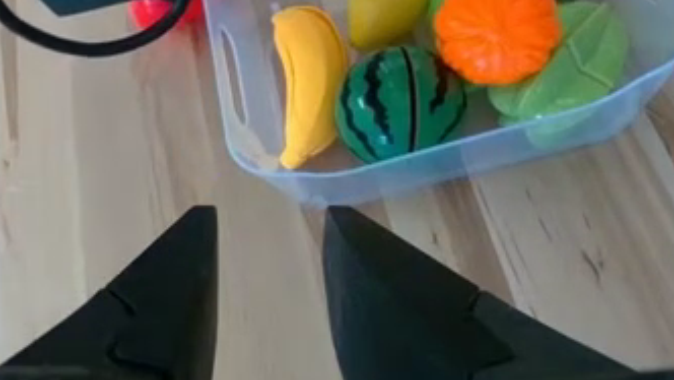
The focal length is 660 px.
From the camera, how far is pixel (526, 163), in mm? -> 348
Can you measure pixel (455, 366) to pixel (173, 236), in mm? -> 44
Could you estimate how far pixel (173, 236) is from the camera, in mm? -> 92
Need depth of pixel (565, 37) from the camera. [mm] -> 314
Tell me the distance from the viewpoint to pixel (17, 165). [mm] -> 410
